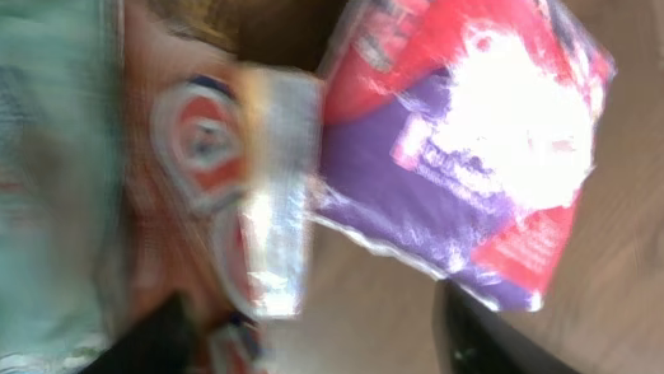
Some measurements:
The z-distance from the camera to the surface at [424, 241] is 15cm.
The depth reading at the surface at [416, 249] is 15cm.
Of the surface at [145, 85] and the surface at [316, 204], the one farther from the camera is the surface at [316, 204].
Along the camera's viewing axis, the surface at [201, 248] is 11cm out.
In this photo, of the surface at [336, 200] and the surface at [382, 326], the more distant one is the surface at [382, 326].
